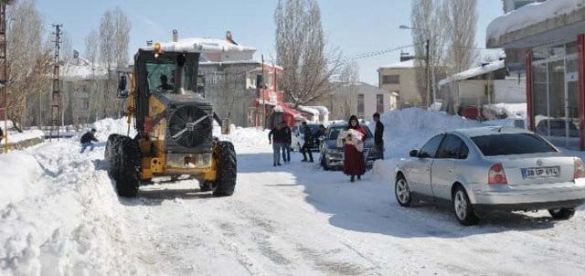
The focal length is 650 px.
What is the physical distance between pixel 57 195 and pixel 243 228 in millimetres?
2692

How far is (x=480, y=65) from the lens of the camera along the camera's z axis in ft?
194

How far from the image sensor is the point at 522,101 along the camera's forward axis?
181ft

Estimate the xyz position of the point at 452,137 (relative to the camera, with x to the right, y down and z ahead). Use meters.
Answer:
(2.60, -0.01, 10.52)

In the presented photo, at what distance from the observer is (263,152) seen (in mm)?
30688

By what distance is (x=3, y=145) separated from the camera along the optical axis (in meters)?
24.2

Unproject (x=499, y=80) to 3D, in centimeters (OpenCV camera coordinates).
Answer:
(1782, -492, 5566)

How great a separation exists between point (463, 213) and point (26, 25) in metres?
46.9

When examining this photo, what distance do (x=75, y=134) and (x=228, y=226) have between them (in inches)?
1641

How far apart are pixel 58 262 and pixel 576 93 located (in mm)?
16965

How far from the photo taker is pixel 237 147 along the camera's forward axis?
35688 mm

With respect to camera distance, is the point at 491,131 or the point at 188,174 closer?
the point at 491,131

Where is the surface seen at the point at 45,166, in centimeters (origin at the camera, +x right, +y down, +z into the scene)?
(-572, 67, 1495)

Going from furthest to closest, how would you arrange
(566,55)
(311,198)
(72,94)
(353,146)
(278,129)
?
(72,94) → (278,129) → (566,55) → (353,146) → (311,198)

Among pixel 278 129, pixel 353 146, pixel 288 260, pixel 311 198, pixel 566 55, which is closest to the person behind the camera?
pixel 288 260

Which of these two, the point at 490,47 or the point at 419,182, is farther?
the point at 490,47

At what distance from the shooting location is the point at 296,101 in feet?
228

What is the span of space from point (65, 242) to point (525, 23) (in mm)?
15336

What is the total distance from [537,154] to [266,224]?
413cm

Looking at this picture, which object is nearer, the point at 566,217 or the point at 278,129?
the point at 566,217

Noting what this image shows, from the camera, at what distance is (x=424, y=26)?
5856 centimetres

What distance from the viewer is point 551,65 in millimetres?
20031

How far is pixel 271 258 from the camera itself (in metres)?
7.56
